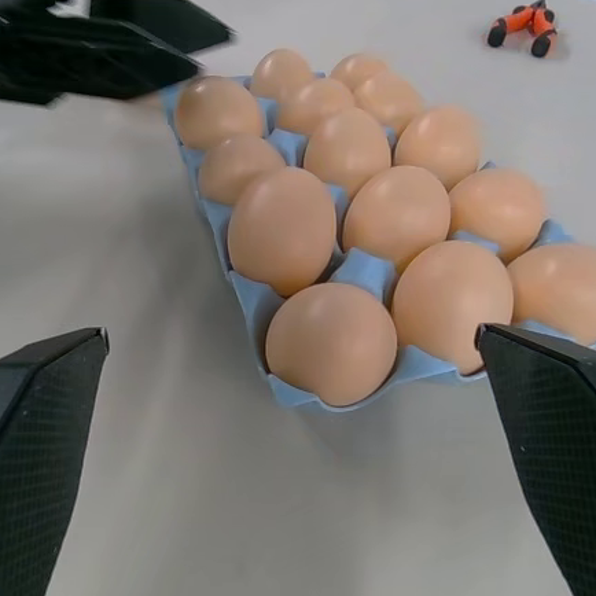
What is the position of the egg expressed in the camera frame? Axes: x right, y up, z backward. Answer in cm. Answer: (1.9, -1.3, -16.5)
